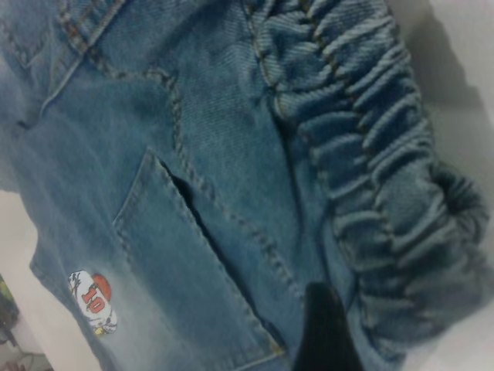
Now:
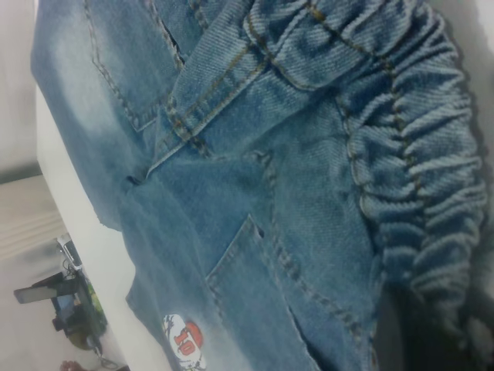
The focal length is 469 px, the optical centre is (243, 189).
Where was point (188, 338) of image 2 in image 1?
[97, 294]
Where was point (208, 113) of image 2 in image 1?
[105, 13]
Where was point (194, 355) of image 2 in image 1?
[104, 312]
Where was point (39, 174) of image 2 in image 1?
out of view
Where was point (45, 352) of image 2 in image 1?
out of view
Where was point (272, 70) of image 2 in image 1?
out of view
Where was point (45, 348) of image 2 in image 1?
out of view
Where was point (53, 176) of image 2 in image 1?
out of view
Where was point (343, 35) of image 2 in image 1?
out of view
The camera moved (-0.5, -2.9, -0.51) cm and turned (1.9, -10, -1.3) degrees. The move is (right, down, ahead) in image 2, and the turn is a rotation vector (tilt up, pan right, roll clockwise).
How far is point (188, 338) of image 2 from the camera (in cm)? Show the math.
Match in image 1: (97, 294)
Lens distortion: small
With the camera's turn undone = (97, 294) rotated by (-1.9, 10, 1.3) degrees = (180, 304)
Shift in y = 304 − 338 = -34 px
Pixels from centre = 304 − 189 = 115 px
Depth = (focal length × move down − pixels from centre × move ahead) ÷ shift = (469 × (-2.9) − 115 × (-0.51)) ÷ (-34) = (-1360.1 − (-58.65)) ÷ (-34) = -1301.45 ÷ (-34) = 38.3 cm
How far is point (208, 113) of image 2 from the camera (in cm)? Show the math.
Match in image 1: (105, 13)
Lens distortion: small
With the camera's turn undone = (105, 13) rotated by (-1.9, 10, 1.3) degrees = (195, 34)
Shift in y = 34 − 113 = -79 px
Pixels from centre = 34 − 189 = -155 px
Depth = (focal length × move down − pixels from centre × move ahead) ÷ shift = (469 × (-2.9) − (-155) × (-0.51)) ÷ (-79) = (-1360.1 − 79.05) ÷ (-79) = -1439.15 ÷ (-79) = 18.2 cm
